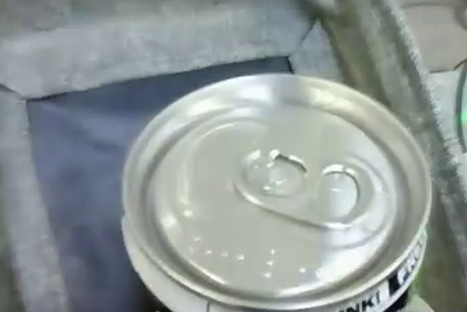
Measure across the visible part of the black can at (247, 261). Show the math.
Real span ~ 6.2 cm
Edges: (131, 261), (421, 261)
Span in the image = 421 - 131 = 290 px
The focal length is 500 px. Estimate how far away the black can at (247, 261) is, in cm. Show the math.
Depth = focal length * real span / span in the image = 500 * 6.2 / 290 = 10.7 cm
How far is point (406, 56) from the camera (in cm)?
24.8
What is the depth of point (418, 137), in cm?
24.5
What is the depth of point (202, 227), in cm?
9.8
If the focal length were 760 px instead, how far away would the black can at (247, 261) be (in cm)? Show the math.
Depth = focal length * real span / span in the image = 760 * 6.2 / 290 = 16.2 cm
